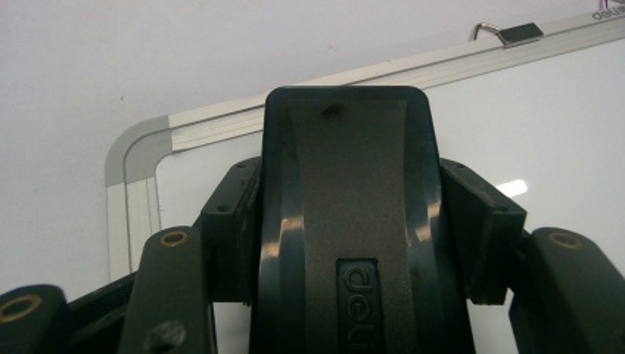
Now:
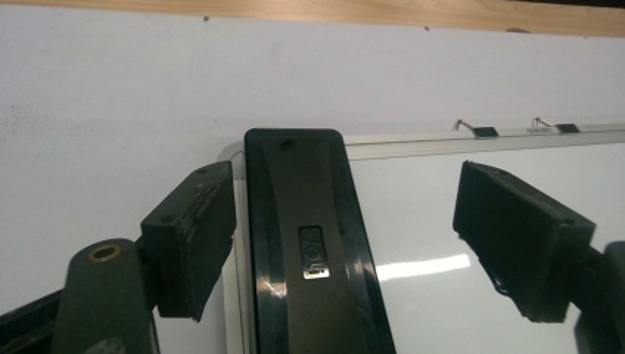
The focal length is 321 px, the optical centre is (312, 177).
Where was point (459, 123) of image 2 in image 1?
[478, 28]
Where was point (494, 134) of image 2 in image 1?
[535, 35]
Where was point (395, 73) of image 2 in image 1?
out of view
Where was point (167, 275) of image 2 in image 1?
on the gripper
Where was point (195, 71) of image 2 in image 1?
[93, 35]
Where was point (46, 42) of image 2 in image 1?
out of view
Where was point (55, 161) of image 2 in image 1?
out of view
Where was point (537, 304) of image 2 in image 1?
on the gripper
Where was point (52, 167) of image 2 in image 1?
out of view
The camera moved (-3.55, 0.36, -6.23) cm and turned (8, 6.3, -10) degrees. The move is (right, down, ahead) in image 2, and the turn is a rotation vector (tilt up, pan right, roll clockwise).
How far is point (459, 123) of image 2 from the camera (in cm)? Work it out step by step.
Match in image 1: (478, 28)
Lens distortion: small
Without the rotation = (478, 28) rotated by (-8, -6.3, 10) degrees = (446, 110)
Shift in x = 446 - 459 = -13 px
Pixels from centre = 446 - 312 = 134 px
Depth = (focal length * move right - pixels from centre * move ahead) / shift = (321 * (-3.55) - 134 * (-6.23)) / (-13) = (-1139.55 - (-834.82)) / (-13) = -304.73 / (-13) = 23.4 cm
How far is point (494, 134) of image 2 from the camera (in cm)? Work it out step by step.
Match in image 1: (535, 35)
Lens distortion: small
Without the rotation = (535, 35) rotated by (-8, -6.3, 10) degrees = (494, 126)
Shift in y = 126 - 134 = -8 px, too small to triangulate
Depth ≈ 21.7 cm
